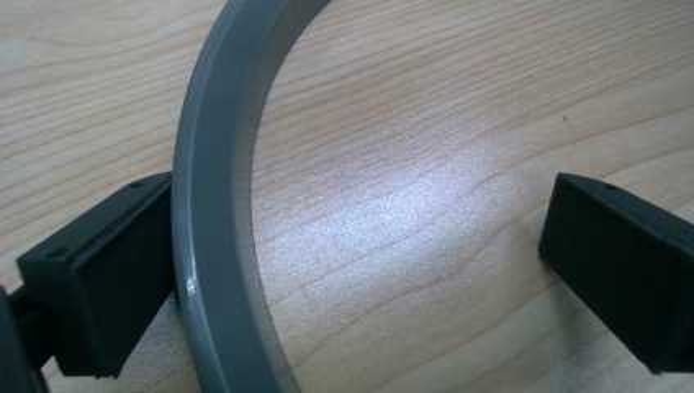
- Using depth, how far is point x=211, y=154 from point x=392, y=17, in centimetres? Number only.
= 8.9
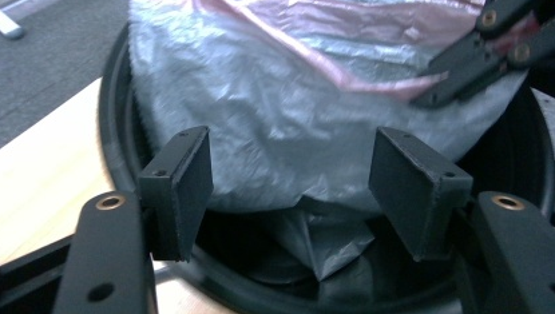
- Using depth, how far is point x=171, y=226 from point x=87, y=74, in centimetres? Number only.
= 142.1
